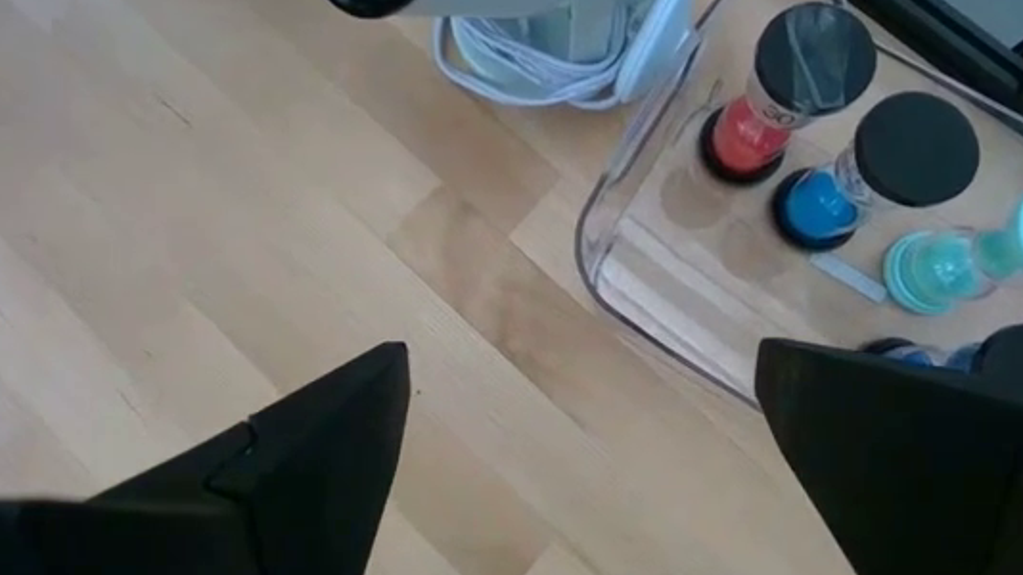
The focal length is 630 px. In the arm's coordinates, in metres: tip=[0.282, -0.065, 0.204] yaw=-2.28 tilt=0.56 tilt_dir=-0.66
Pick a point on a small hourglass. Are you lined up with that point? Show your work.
Small hourglass: at (907, 167)
Going straight down, the gripper lands at: (566, 386)
Gap right in the picture ≈ 0.131 m
Gap up in the picture ≈ 0.082 m
Picture right, in the arm's axes = (cos(yaw), sin(yaw)) = (cos(-2.28), sin(-2.28)) = (-0.651, -0.759)
Picture up, in the arm's axes = (-sin(yaw), cos(yaw)) = (0.759, -0.651)
Move = gap right × picture right + gap up × picture up = 0.131 × (-0.651, -0.759) + 0.082 × (0.759, -0.651) = (-0.023, -0.153) m
Goal = tip + move = (0.282, -0.065) + (-0.023, -0.153) = (0.259, -0.218) m
Distance to move = √((-0.023)² + (-0.153)²) = 0.155 m
Lined up (within 0.02 m)? 0.155 ≥ 0.02, so no
